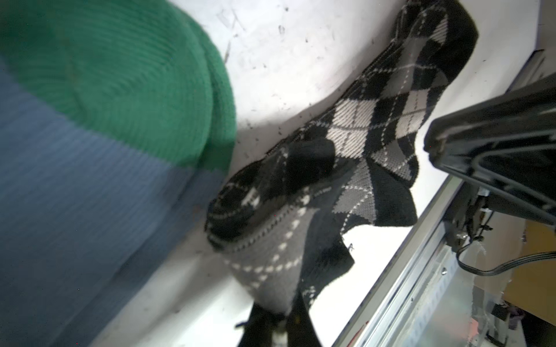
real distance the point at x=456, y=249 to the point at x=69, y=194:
37.6 centimetres
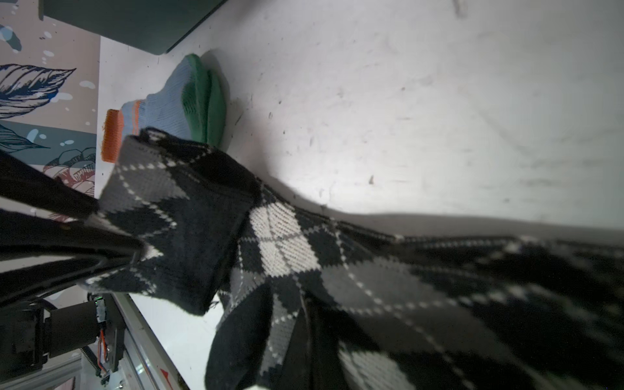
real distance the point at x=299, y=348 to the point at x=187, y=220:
7.2 centimetres
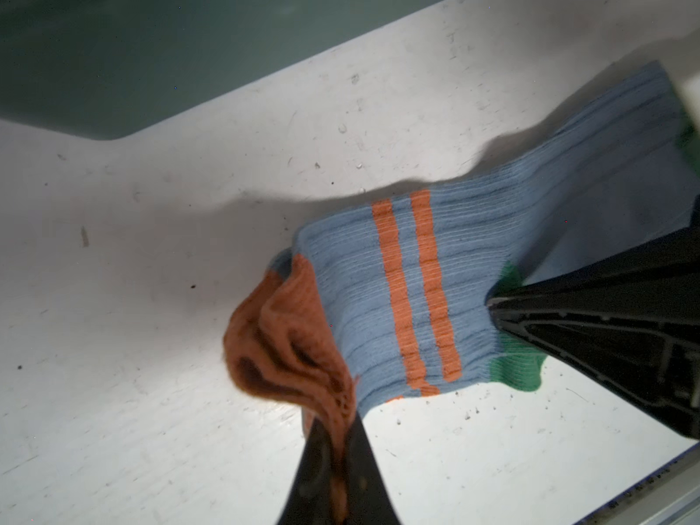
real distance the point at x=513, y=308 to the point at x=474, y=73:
10.7 centimetres
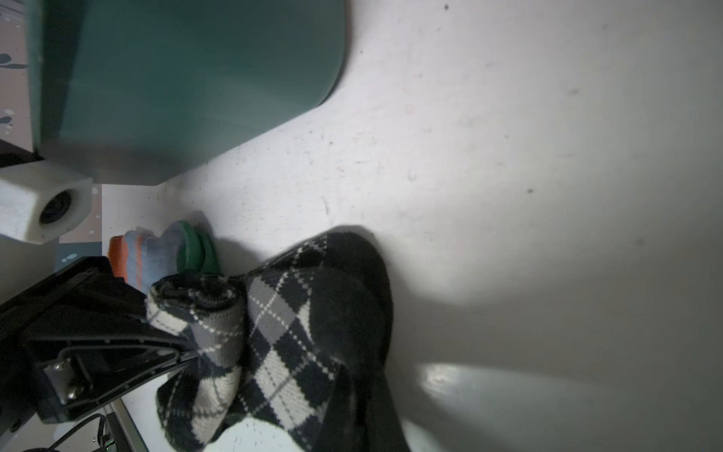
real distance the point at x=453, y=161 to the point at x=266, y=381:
12.4 centimetres
